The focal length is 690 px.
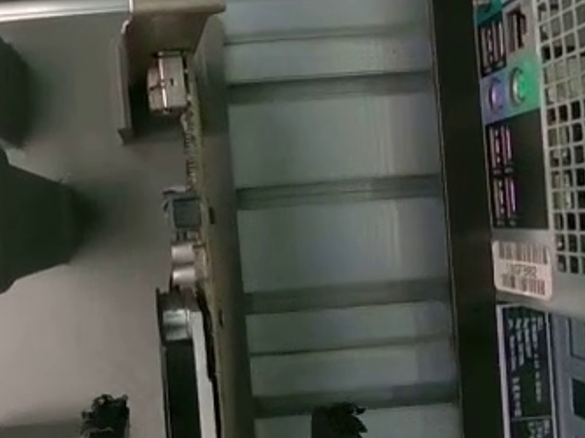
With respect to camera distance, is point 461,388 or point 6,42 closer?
point 6,42

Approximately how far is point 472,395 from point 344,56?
0.433 ft

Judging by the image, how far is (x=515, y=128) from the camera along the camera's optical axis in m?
0.235

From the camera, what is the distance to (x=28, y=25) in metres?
0.243

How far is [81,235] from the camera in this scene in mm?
246

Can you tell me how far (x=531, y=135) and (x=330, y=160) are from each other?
0.072 meters

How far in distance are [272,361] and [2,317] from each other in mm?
102

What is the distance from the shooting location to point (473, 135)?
10.06 inches

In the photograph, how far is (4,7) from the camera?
24.7 centimetres

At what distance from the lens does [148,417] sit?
25.1 cm

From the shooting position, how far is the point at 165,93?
0.174 meters

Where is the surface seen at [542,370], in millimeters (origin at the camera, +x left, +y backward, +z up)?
(-87, -260, -54)

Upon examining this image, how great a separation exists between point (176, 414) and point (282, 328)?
0.300ft

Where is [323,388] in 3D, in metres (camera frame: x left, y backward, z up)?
(-0.011, -0.266, -0.064)

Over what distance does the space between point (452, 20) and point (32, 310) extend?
18.3 cm

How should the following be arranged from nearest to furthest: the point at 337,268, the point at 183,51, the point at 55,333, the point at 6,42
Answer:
the point at 183,51 → the point at 6,42 → the point at 55,333 → the point at 337,268

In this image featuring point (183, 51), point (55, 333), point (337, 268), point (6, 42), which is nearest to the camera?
point (183, 51)

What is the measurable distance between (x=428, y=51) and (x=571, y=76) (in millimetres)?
75

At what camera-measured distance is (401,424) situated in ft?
0.888

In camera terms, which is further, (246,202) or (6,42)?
(246,202)

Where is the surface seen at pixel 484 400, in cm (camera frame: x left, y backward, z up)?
(-6.7, -25.8, -6.5)

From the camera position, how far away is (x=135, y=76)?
200 millimetres

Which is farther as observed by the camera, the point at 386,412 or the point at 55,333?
the point at 386,412
